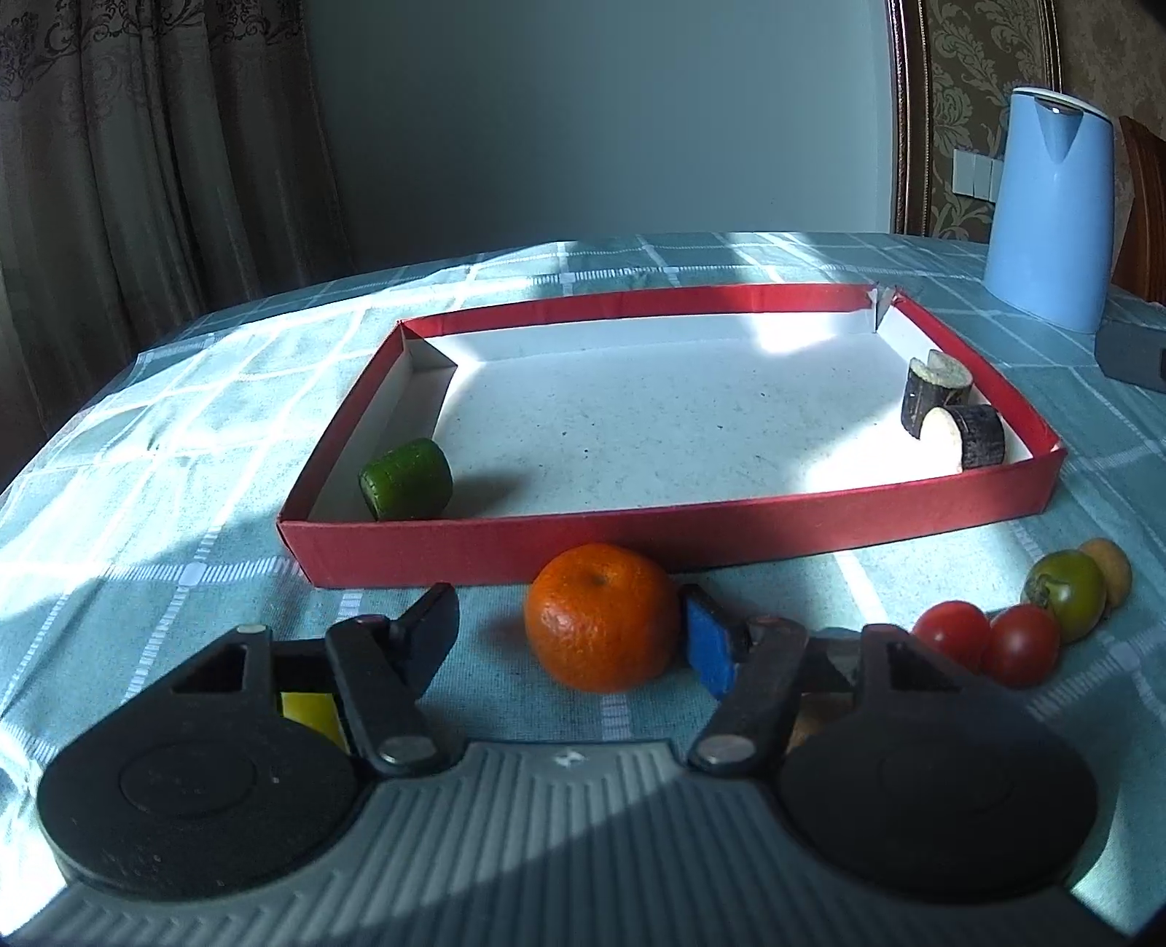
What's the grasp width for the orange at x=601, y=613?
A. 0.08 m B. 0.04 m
B.
